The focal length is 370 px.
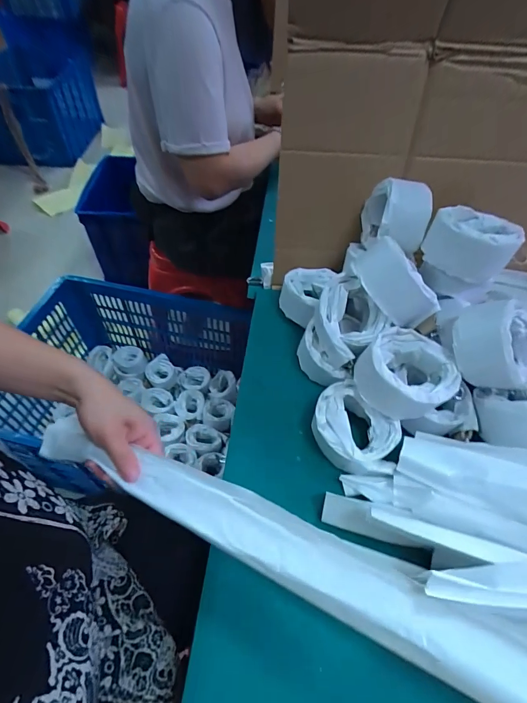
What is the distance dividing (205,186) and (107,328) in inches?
27.94

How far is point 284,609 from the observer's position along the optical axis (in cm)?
34.4

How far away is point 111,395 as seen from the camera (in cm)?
39.5

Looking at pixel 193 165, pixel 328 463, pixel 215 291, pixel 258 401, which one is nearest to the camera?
pixel 328 463

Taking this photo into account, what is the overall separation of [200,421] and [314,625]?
2.779 feet

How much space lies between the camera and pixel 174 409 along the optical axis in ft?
3.87

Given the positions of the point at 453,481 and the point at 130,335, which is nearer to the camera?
the point at 453,481

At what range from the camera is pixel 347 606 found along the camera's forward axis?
27.3 cm

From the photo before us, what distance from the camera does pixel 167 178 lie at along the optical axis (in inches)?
31.92

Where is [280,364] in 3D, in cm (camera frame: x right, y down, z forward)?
(2.5, 1.9, 53.2)

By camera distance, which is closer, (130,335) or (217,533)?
(217,533)

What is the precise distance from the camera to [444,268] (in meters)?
0.46

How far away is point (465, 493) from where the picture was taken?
342mm

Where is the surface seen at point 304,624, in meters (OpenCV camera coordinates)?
(0.037, 0.249, 0.338)

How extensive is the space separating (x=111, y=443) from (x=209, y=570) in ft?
0.52

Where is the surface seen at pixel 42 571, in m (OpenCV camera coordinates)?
(-0.136, 0.135, 0.228)

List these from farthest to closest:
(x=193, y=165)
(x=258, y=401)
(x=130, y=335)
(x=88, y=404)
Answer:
(x=130, y=335) → (x=193, y=165) → (x=258, y=401) → (x=88, y=404)

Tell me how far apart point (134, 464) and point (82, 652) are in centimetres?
15.6

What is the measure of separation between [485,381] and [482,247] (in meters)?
0.15

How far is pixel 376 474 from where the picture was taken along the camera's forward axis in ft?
1.31

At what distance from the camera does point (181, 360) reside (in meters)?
1.33

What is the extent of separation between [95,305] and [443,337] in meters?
1.08

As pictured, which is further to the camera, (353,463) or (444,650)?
(353,463)
